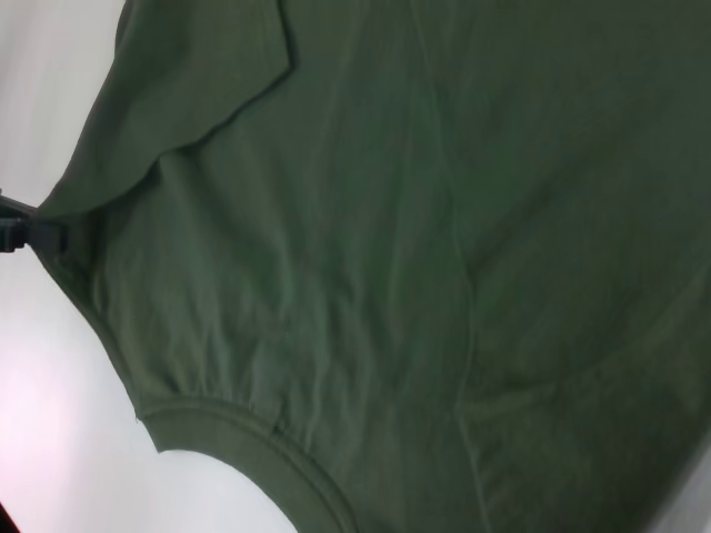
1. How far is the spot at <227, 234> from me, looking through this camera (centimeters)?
35.8
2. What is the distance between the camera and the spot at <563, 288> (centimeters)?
22.5
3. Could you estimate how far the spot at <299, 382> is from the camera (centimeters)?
30.2
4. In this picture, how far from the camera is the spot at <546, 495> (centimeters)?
21.6
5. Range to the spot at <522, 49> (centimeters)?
25.4
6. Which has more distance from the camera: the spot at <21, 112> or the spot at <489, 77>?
spot at <21, 112>
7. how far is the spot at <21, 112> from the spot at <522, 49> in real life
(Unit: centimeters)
51.7
